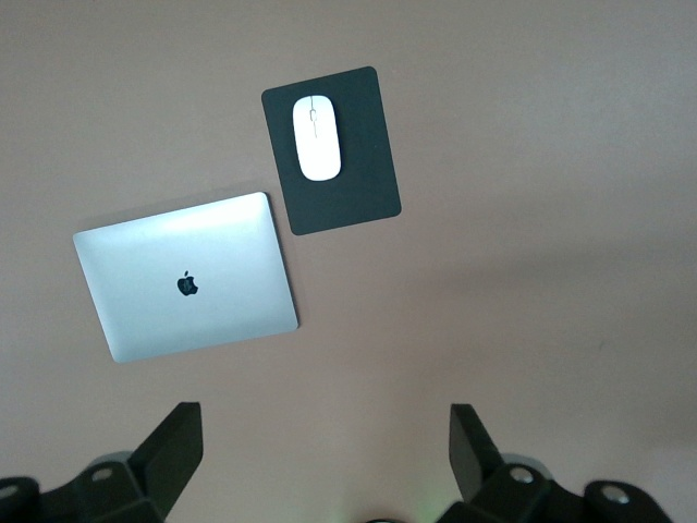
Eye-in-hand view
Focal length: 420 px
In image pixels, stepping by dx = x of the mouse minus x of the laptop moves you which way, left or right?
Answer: right
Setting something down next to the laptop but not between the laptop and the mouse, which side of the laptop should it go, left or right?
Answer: left
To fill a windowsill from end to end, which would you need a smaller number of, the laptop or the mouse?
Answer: the laptop
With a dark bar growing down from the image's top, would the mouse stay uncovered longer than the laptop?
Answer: no
